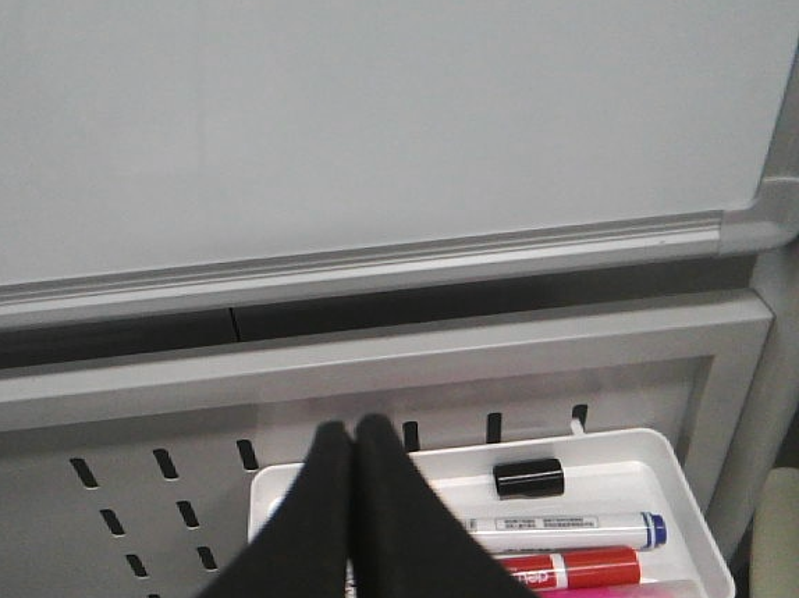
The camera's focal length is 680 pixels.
Measured left/right from the fingertips, the black cap sits 0.081 m to the right.
Measured left/right from the fingertips, the red marker located at <561, 568> sits 0.086 m to the right.
Measured left/right from the fingertips, the blue-ended marker located at <561, 529> sits 0.091 m to the right.
Measured left/right from the fingertips, the white tray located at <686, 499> sits 0.147 m to the right.
